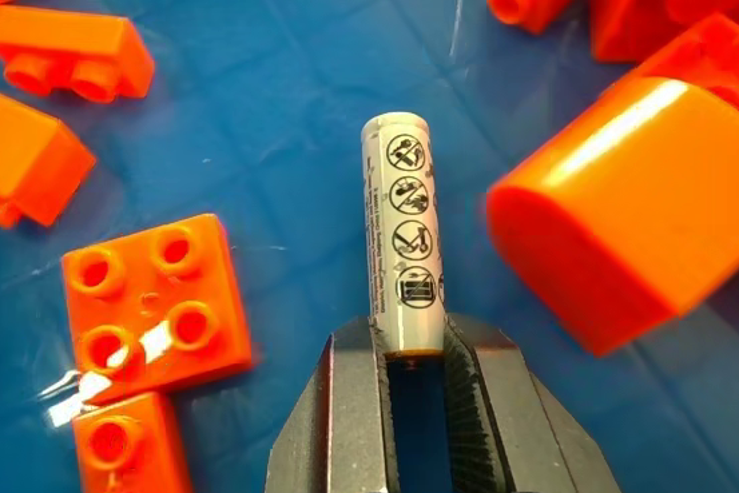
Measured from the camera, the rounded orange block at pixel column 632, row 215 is 3.0 inches away.
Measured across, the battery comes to 0.5 inches.
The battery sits 3.9 inches from the camera.
